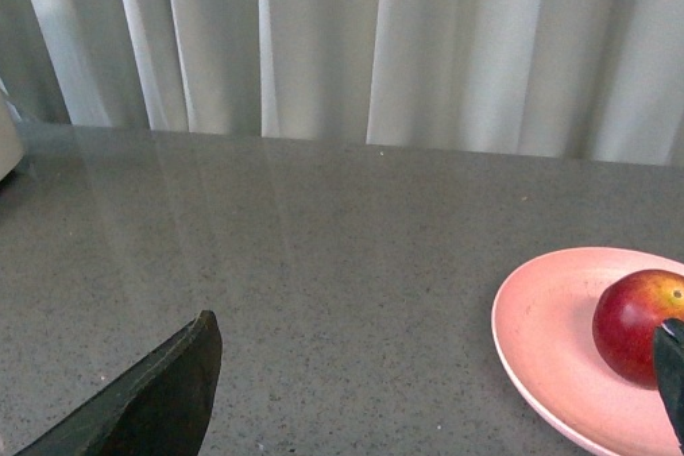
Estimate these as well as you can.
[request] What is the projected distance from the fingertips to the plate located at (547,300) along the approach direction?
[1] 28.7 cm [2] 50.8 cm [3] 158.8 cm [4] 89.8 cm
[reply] 1
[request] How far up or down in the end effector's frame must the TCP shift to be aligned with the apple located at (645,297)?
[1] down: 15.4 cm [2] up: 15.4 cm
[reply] 1
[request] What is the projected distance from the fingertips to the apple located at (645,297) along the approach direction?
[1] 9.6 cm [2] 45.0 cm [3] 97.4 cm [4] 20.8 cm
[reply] 4
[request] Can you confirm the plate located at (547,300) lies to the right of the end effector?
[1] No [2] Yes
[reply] 2
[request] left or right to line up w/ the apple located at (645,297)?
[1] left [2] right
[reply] 2
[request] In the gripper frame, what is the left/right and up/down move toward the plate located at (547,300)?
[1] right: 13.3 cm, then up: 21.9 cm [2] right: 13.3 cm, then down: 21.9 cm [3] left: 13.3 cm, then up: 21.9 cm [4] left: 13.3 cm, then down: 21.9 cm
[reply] 2
